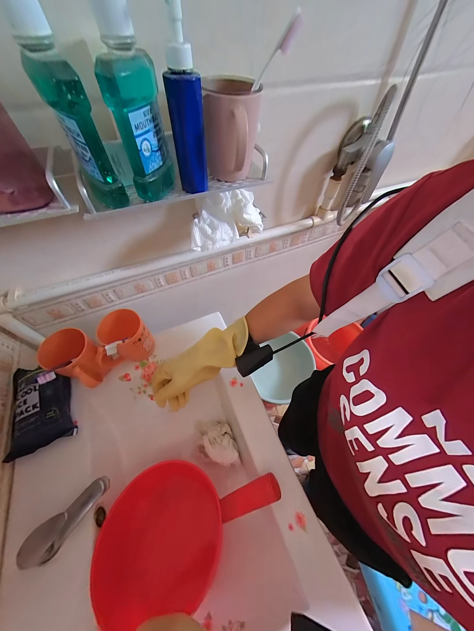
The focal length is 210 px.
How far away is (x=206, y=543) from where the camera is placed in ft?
1.273

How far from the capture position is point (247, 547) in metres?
0.369

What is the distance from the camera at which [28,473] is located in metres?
0.360

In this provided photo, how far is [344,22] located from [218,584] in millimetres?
968

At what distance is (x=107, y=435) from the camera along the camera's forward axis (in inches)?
17.28

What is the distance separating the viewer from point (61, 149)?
0.298 metres

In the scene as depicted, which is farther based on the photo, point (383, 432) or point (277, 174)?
point (277, 174)

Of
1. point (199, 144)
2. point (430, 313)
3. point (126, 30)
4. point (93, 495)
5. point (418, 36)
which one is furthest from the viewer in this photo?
point (418, 36)

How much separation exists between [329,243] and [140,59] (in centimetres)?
69.4

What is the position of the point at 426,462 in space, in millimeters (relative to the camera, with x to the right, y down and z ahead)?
(163, 126, 177)

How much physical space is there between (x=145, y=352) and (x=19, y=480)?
0.284 metres

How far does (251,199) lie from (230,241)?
4.33 inches

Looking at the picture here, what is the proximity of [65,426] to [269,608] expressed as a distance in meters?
0.434

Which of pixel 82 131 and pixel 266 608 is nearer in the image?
pixel 82 131

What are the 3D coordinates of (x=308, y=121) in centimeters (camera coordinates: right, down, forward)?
(15.0, -40.9, 43.3)

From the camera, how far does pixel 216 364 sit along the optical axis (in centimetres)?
36.8

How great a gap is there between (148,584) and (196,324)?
18.07 inches

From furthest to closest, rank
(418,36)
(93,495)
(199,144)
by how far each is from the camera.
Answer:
1. (418,36)
2. (93,495)
3. (199,144)

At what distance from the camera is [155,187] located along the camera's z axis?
290 millimetres

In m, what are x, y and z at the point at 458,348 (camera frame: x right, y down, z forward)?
(0.152, 0.022, 0.141)

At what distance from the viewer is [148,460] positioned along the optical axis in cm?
45.0

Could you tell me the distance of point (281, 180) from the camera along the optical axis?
50.2cm

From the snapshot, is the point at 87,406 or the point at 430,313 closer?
the point at 430,313
